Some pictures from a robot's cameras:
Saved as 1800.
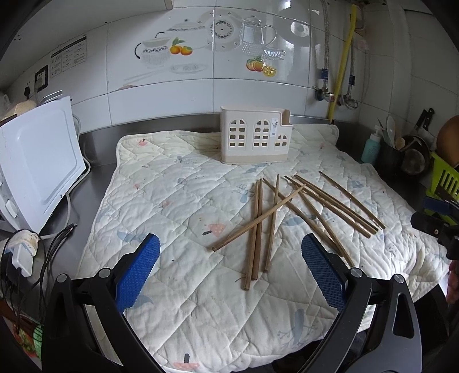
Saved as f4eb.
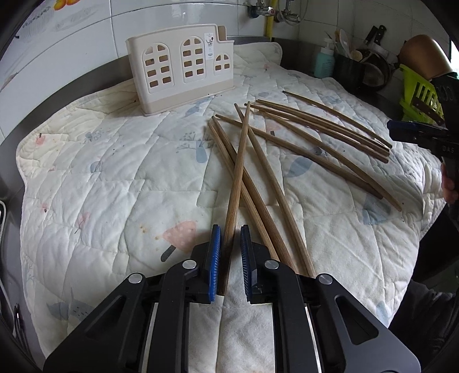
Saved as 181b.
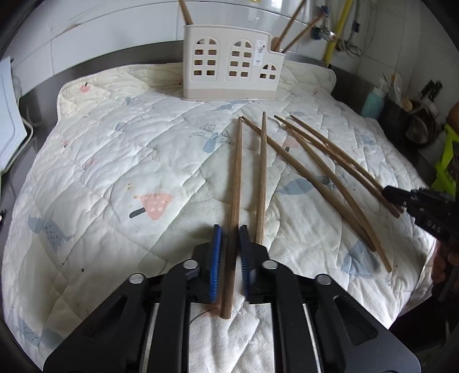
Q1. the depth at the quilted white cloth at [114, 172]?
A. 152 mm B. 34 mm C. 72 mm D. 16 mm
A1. A.

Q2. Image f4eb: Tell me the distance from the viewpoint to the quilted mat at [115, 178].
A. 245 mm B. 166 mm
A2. B.

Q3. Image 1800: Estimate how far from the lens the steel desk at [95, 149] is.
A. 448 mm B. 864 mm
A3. A.

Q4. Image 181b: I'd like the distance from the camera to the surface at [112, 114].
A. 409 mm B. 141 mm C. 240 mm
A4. C.

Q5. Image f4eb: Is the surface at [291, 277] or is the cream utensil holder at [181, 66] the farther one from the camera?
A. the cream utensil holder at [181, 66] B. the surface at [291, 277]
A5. A.

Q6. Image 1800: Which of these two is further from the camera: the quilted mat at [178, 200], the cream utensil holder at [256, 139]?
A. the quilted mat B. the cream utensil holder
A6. B.

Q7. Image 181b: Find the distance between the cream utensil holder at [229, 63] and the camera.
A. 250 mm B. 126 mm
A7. A.

